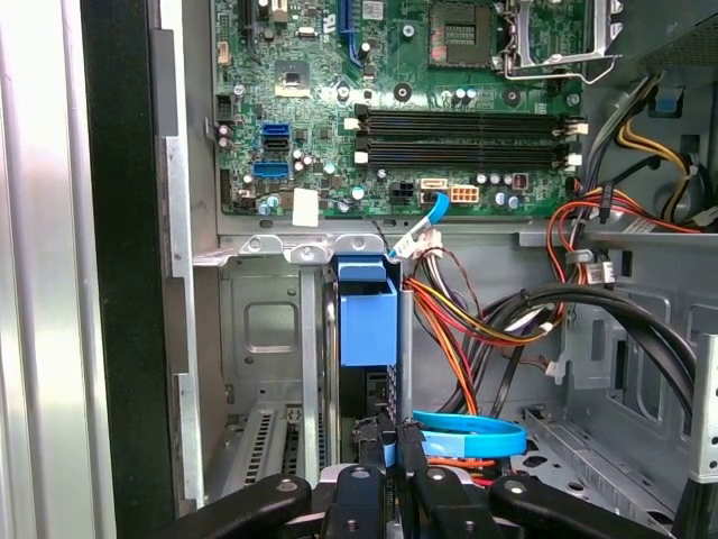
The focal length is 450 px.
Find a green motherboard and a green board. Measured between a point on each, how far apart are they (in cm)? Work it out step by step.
Green motherboard: at (379, 106), depth ≈ 29.5 cm
Green board: at (252, 66), depth ≈ 28.6 cm
Offset across the image ≈ 8.5 cm
Depth offset = 29.5 - 28.6 = 0.9 cm
Straight-line distance = √(offset across the image² + depth offset²) = √(8.5² + 0.9²) = 8.5 cm
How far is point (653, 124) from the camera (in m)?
0.325
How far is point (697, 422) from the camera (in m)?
0.179
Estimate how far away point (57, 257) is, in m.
0.304
